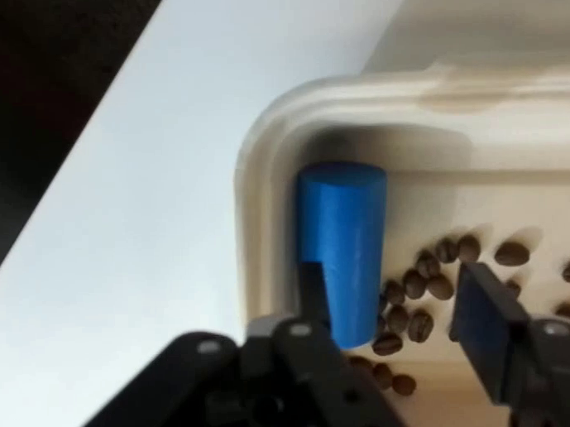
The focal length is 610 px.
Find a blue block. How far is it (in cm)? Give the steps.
Pixel: (348, 234)
Edge pixels: (297, 256), (381, 256)
Size in pixels = 381 − 297 = 84 px
True size ≈ 2.8 cm
Depth = focal length × true size / size in pixels = 610 × 2.8 / 84 = 20.3 cm
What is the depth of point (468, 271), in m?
0.160
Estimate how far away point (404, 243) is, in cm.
22.5
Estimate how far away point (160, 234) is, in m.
0.231
